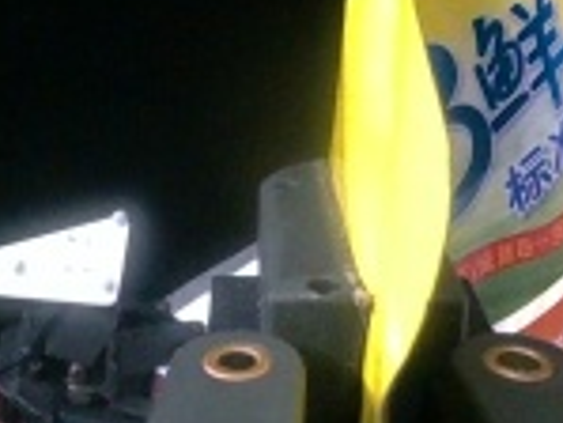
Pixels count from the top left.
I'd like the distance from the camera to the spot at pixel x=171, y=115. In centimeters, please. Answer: 110.7 centimeters
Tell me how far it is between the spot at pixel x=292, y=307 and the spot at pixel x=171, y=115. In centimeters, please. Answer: 104.6 centimeters
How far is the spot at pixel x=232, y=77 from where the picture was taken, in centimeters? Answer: 111.1 centimeters
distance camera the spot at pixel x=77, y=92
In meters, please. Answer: 1.056 meters
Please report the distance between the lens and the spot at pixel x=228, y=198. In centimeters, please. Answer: 118.9 centimeters
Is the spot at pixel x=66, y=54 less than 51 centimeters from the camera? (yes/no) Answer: no
